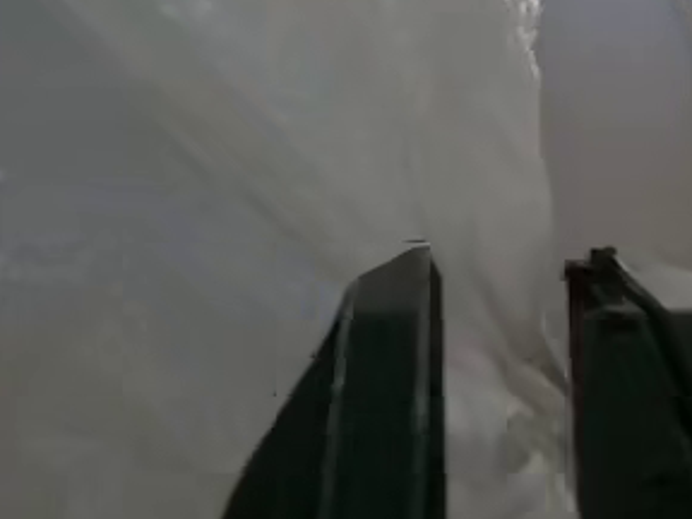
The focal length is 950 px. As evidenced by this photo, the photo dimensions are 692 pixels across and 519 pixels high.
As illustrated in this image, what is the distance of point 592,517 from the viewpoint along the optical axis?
8.4 centimetres

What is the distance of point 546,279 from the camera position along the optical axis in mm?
102

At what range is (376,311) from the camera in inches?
3.08

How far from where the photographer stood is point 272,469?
6.7 centimetres

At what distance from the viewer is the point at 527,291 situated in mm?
100

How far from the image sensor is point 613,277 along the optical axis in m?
0.084

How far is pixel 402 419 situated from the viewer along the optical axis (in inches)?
2.59
